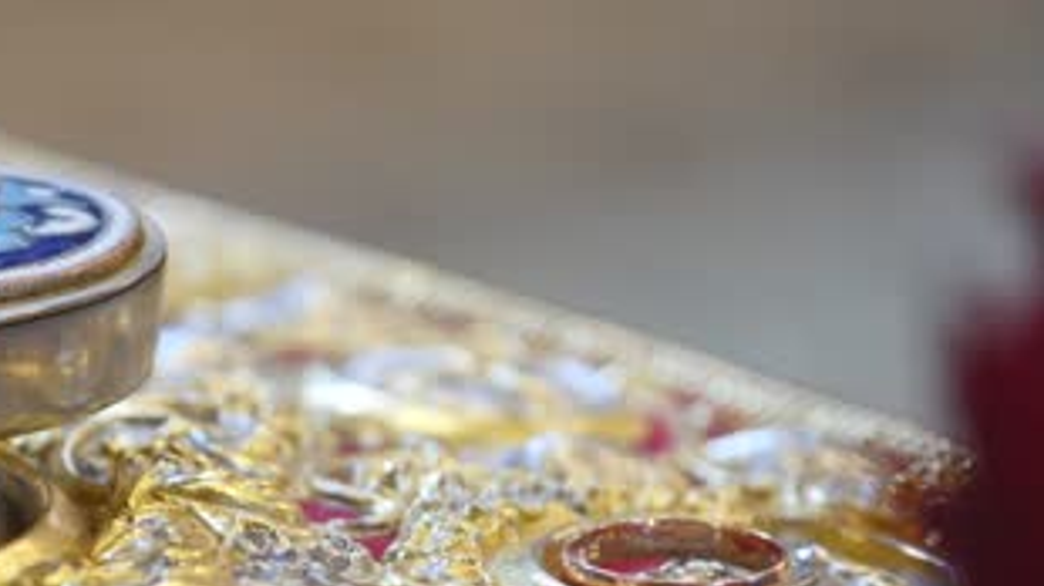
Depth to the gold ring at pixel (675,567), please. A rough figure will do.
approx. 38 centimeters

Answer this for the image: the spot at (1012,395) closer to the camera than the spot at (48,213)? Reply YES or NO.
YES

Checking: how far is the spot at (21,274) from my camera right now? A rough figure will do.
approx. 35 centimeters

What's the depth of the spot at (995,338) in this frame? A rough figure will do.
approx. 30 centimeters

